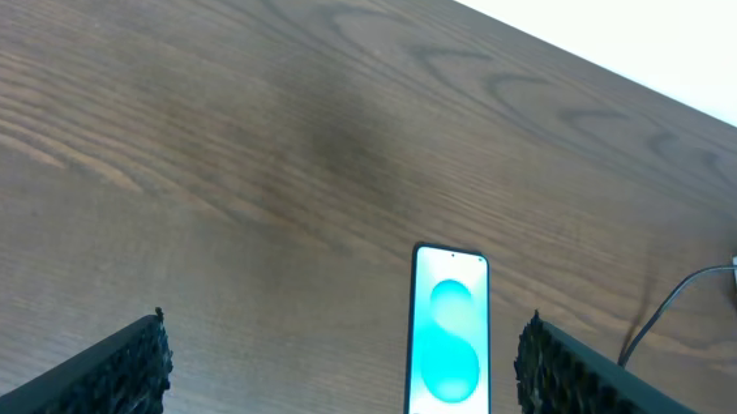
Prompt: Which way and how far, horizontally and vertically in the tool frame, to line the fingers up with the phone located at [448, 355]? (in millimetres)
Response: Move 85 mm right and 209 mm down.

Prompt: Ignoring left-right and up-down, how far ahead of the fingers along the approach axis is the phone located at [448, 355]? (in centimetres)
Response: 19.3 cm ahead.

